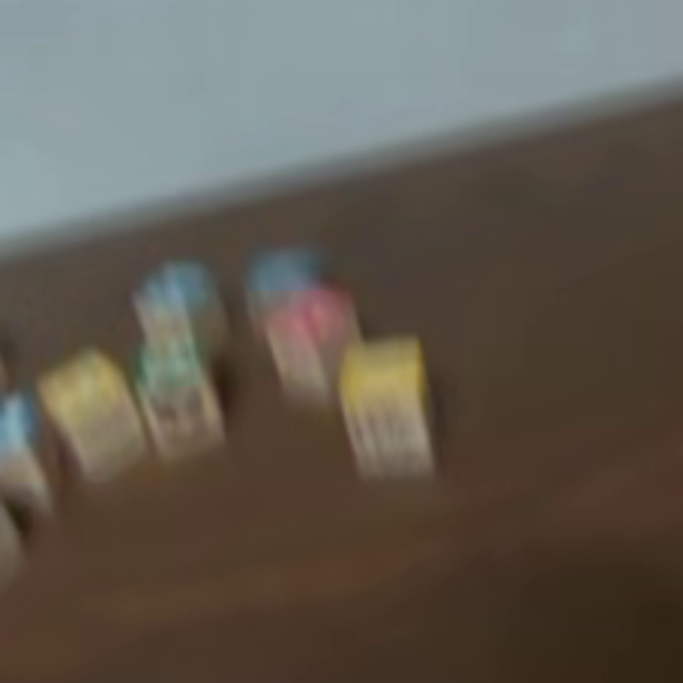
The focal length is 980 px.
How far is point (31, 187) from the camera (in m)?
0.62
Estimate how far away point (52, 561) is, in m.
0.37
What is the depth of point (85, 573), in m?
0.35
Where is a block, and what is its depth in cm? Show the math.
Pixel: (85, 387)
Endpoints: (67, 362), (127, 469)
Size in the image = sqrt((127 - 67)^2 + (469 - 362)^2) = 123 px
True size ≈ 5.3 cm
Distance from the camera = focal length * true size / size in the image = 980 * 5.3 / 123 = 42.2 cm
